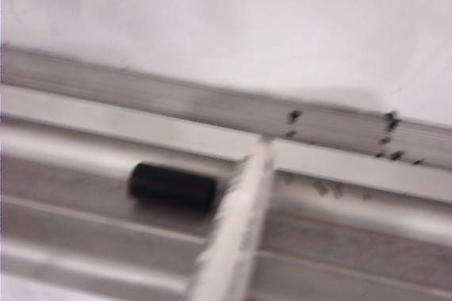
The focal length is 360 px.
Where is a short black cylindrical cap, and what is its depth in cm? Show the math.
Pixel: (173, 186)
Opposite edges: (129, 178), (216, 198)
Size in pixels = sqrt((216 - 129)^2 + (198 - 178)^2) = 89 px
Physical size: about 3.4 cm
Distance from the camera = focal length * physical size / size in pixels = 360 * 3.4 / 89 = 13.8 cm
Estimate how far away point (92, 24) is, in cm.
13.9
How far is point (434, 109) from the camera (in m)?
0.136
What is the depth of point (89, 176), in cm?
15.1
